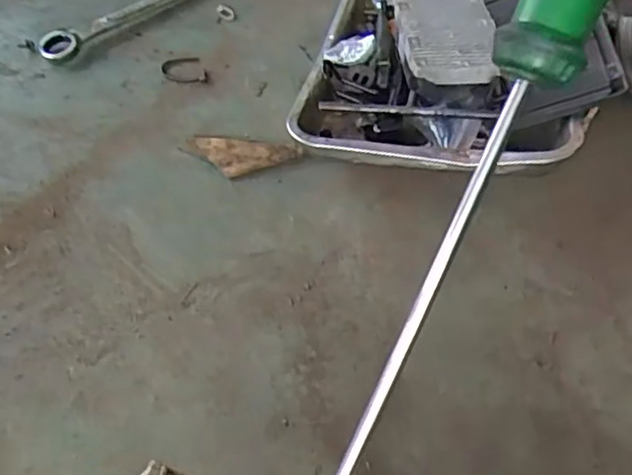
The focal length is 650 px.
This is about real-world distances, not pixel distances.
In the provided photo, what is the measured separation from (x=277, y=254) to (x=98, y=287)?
174 millimetres

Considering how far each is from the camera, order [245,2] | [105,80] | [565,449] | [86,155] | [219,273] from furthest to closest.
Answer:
[245,2], [105,80], [86,155], [219,273], [565,449]

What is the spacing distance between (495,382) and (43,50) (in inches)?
27.16

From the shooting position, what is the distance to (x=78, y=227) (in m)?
0.66

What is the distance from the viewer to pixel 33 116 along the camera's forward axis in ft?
2.52

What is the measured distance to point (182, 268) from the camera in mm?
626

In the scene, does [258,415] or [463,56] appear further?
[463,56]

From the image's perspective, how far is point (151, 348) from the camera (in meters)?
0.57

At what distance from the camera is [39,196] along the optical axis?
2.242 ft

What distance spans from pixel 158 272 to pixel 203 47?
14.54 inches

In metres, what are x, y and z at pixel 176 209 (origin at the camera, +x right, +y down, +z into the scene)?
(-0.147, -0.029, 0.682)

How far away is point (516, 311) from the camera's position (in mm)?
594

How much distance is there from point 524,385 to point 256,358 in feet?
0.76

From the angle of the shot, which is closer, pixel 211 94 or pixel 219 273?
pixel 219 273

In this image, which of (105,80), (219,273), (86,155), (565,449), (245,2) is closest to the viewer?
(565,449)

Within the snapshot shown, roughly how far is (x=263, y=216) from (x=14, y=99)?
0.37 meters

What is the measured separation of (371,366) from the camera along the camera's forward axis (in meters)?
0.56

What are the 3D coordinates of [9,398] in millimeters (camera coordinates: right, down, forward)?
(-255, 134, 536)

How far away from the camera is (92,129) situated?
2.503ft

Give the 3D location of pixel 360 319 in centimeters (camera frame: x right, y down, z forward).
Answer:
(4.1, 7.5, 59.2)

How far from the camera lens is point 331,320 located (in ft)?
1.94

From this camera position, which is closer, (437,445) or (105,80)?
(437,445)

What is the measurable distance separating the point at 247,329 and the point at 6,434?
21.1cm
